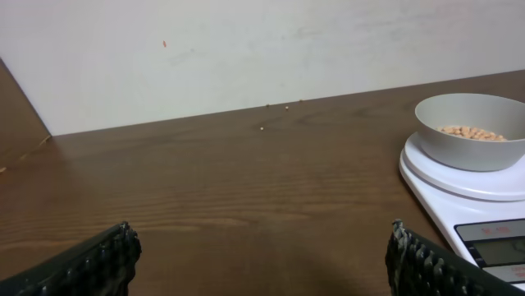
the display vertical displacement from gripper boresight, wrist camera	107 millimetres down.
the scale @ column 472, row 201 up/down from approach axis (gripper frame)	94 millimetres down.
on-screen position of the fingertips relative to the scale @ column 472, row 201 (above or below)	Below.
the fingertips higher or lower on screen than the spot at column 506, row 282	Higher.
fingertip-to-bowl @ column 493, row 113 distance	368 millimetres.
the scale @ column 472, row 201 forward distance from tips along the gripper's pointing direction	147 millimetres.
